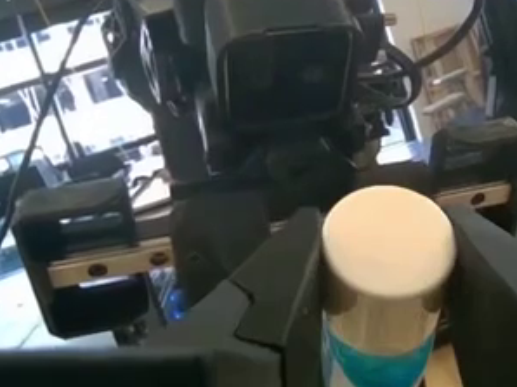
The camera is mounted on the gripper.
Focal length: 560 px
The z-distance from the camera to the white cap at pixel (x=389, y=250) is 9.0 cm.
The real width of the white cap at pixel (x=389, y=250) is roughly 2.1 cm.
